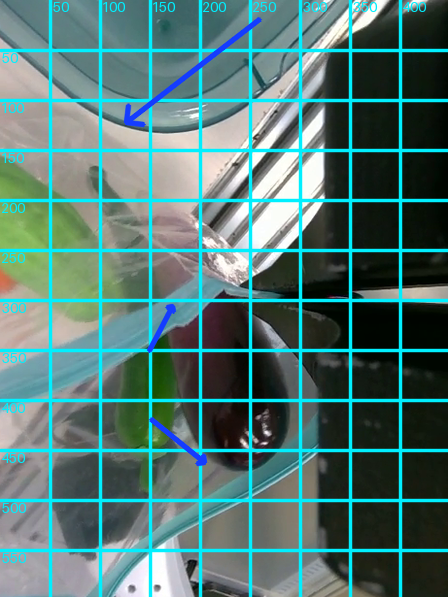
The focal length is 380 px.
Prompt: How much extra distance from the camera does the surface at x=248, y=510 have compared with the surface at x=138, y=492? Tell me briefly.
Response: by 23.1 centimetres

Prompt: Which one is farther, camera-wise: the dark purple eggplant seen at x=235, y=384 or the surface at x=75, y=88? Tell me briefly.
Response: Looks like the surface at x=75, y=88.

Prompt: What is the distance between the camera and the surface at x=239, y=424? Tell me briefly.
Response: Roughly 14.2 centimetres.

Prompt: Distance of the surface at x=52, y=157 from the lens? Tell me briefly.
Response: 28.8 centimetres, roughly.

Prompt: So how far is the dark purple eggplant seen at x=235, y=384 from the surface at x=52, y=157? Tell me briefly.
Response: Roughly 24.1 centimetres.

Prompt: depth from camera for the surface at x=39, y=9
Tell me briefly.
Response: About 21.3 centimetres from the camera.

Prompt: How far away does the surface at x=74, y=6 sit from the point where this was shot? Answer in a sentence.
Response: The depth is 24.4 centimetres.

